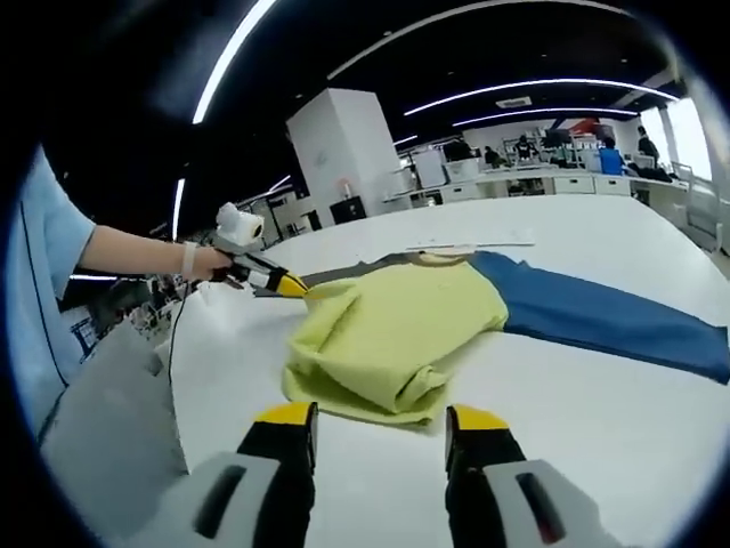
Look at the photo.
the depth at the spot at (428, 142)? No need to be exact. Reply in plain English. The spot at (428, 142) appears at a camera distance of 213 in.
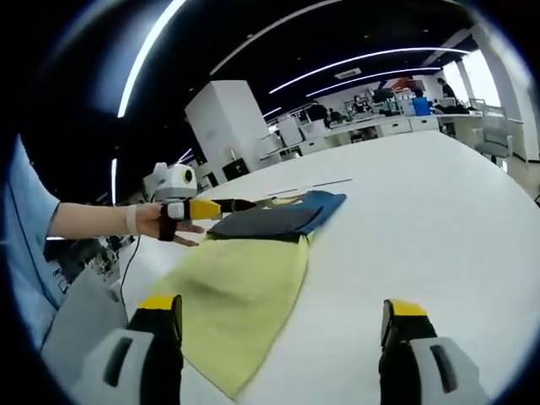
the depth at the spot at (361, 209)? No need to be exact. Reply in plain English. The spot at (361, 209) appears at a camera distance of 11 in.
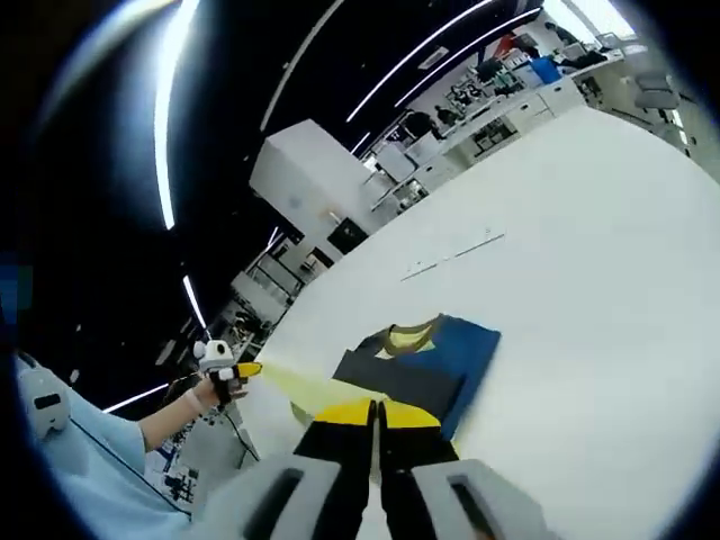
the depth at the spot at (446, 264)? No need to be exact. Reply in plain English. The spot at (446, 264) appears at a camera distance of 19 in.
